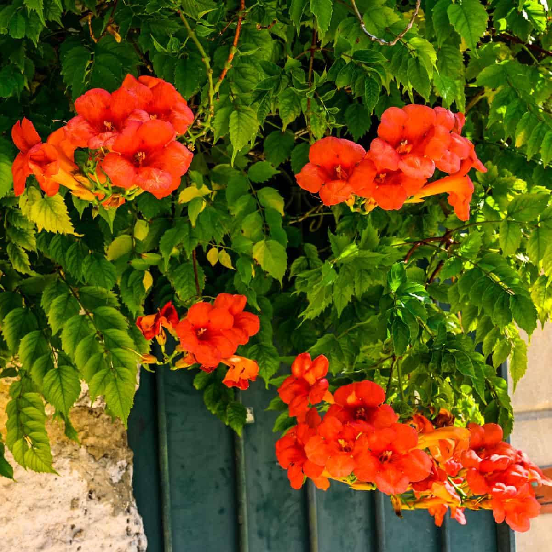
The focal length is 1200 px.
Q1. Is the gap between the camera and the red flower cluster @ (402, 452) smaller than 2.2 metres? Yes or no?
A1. Yes

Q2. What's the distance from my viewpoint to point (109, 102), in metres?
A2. Close to 1.04 metres.

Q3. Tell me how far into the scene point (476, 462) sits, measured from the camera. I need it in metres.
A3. Depth: 1.24 metres.

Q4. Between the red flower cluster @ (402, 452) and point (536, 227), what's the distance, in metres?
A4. roughly 0.28 metres

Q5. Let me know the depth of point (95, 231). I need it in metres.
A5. Around 1.22 metres.

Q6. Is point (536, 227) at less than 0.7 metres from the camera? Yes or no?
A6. No

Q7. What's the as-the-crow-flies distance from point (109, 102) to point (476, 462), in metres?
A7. It comes to 0.54 metres.

